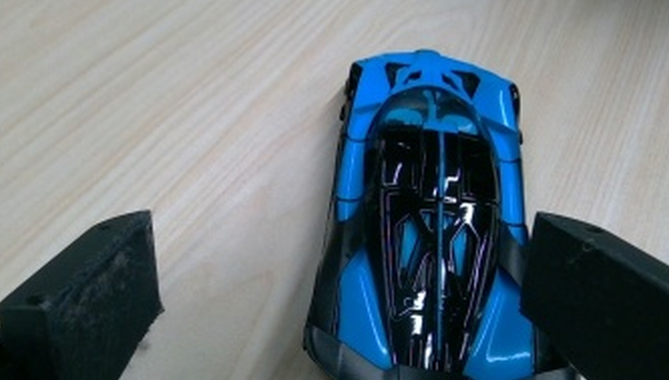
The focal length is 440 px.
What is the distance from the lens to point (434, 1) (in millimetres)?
243

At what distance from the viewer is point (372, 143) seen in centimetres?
15.4

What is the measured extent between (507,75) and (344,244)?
0.436 feet

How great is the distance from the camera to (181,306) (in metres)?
0.15

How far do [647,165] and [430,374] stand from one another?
14.2cm

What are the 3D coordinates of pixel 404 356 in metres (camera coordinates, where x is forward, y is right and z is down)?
(0.114, 0.018, 0.044)

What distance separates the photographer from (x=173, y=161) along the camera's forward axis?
0.18 m

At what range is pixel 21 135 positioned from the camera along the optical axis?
182 millimetres

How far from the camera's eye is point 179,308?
14.6 cm

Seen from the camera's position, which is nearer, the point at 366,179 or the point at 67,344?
the point at 67,344

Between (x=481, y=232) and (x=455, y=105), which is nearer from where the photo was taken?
(x=481, y=232)

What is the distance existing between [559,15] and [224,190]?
19.9 cm

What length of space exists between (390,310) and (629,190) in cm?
12.3

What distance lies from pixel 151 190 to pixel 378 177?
92mm

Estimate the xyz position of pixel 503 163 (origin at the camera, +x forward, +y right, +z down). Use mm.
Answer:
(155, 57, -9)

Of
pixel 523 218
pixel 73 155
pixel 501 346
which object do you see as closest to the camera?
pixel 501 346

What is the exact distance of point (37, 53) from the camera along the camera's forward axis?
21.0 cm

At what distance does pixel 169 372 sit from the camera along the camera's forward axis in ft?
0.44

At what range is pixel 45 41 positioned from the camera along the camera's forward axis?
0.703 ft

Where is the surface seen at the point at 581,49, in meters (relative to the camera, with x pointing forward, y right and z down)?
(0.226, 0.121, -0.069)

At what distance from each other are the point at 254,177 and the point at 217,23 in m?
0.10

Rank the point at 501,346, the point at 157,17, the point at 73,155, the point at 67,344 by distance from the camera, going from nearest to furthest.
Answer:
the point at 67,344 → the point at 501,346 → the point at 73,155 → the point at 157,17

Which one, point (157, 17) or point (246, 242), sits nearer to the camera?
point (246, 242)
